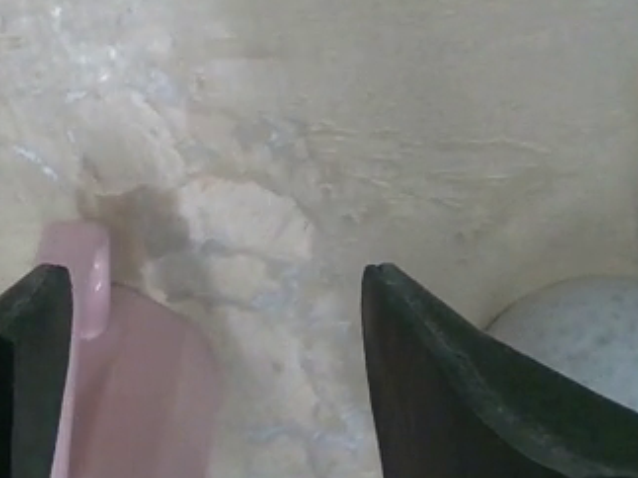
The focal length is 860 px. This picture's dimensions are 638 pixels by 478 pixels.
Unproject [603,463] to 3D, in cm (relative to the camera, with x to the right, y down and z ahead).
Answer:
(2.1, 1.7, 6.8)

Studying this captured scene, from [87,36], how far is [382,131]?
0.086 meters

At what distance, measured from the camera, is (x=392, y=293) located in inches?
5.06

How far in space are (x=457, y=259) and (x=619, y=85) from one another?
0.068 meters

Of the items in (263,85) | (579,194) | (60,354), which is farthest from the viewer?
(579,194)

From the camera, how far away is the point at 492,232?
0.866 ft

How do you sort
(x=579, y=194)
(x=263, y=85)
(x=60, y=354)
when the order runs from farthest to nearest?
(x=579, y=194) → (x=263, y=85) → (x=60, y=354)

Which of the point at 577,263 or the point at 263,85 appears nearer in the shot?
the point at 263,85

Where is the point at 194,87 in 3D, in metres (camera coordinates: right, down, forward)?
(-0.035, -0.042, 0.234)

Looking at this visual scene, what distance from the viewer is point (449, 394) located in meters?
0.094

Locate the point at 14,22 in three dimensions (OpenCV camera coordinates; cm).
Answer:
(-8.2, -5.8, 22.1)

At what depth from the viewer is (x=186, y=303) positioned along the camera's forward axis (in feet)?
0.890

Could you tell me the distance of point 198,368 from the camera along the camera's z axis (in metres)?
0.267

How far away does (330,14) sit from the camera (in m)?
0.225

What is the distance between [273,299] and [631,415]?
19.0cm

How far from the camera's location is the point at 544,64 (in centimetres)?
23.7

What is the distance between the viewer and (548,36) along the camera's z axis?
23.3 cm

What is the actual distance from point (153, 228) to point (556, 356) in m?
0.119

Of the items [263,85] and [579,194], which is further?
[579,194]

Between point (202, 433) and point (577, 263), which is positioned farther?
point (577, 263)

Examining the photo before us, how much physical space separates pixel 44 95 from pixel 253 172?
0.063 metres

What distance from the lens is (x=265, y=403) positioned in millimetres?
294

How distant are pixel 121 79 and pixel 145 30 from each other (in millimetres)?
16
